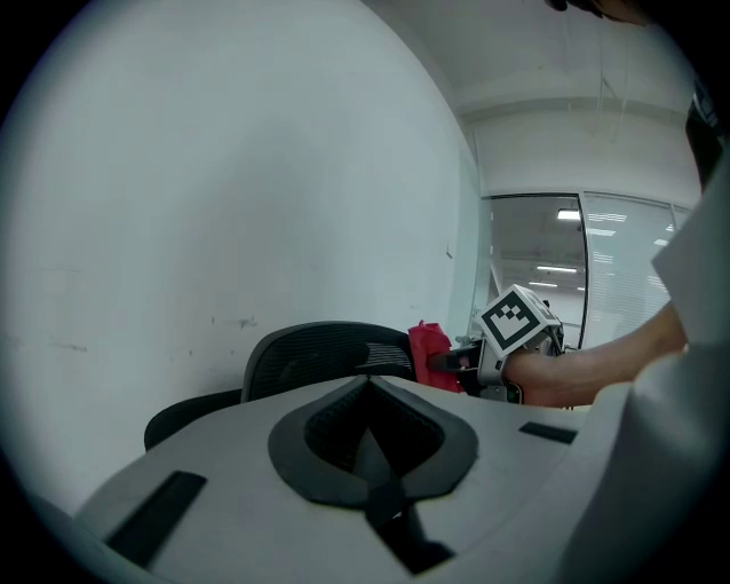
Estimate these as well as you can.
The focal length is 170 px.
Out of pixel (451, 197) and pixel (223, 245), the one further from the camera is pixel (451, 197).
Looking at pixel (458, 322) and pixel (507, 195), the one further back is pixel (507, 195).
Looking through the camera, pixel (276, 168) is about 9.1 in away.
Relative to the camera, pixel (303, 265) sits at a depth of 11.5 in.
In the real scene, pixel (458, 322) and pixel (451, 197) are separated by 25.9 in, point to point.
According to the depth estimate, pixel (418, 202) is 21.2 in from the camera.
